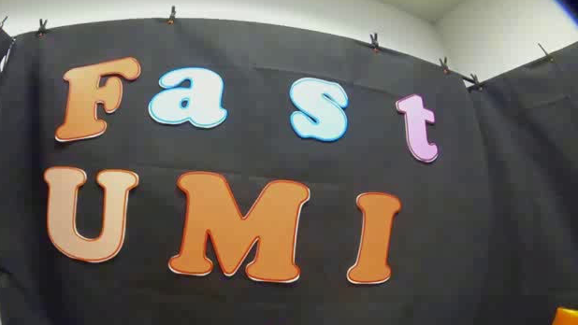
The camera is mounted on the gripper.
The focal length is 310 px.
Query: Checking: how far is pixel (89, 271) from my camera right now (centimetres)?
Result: Depth: 63.1 centimetres.
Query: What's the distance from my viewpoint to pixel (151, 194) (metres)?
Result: It's about 0.723 metres away.
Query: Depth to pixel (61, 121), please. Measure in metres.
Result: It's about 0.713 metres away.
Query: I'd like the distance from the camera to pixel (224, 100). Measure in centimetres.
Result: Roughly 86.1 centimetres from the viewpoint.
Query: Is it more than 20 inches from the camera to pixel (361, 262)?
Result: yes
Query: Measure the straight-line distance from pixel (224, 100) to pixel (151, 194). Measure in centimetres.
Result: I'd say 38.0 centimetres.
